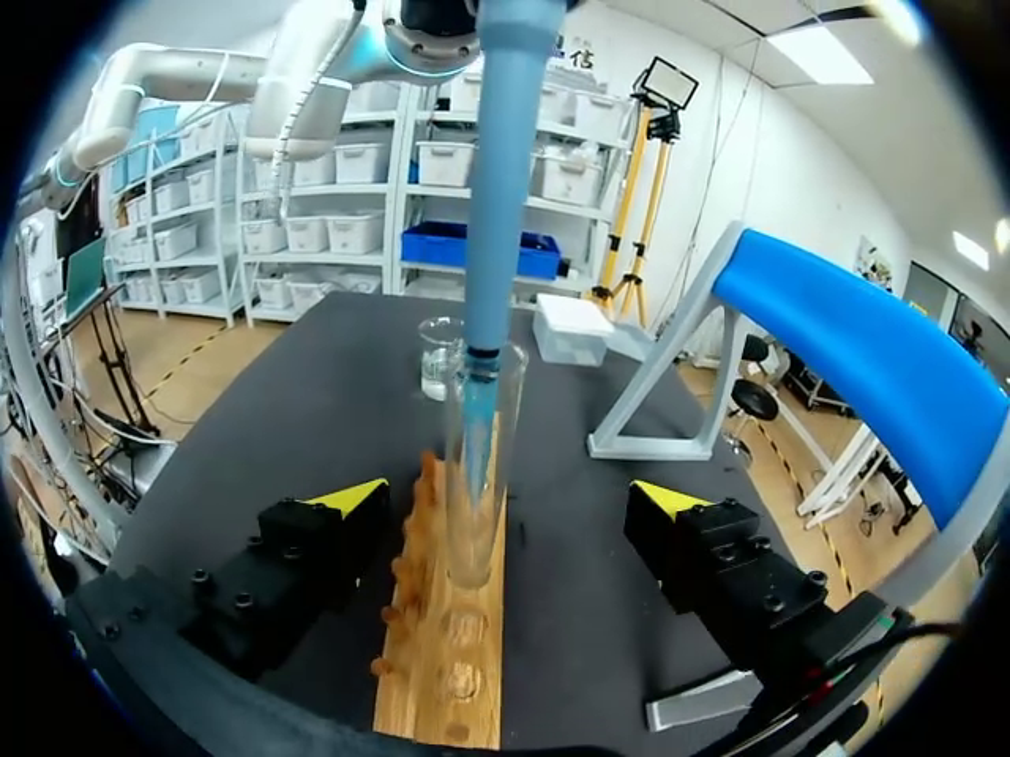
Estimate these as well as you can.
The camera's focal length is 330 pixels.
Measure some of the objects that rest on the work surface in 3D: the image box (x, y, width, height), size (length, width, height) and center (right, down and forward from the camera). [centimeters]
1. glass beaker: [445, 344, 84, 244]; [1.9, 1.2, 20.8]; [-1.7, 8.5, 13.4] cm

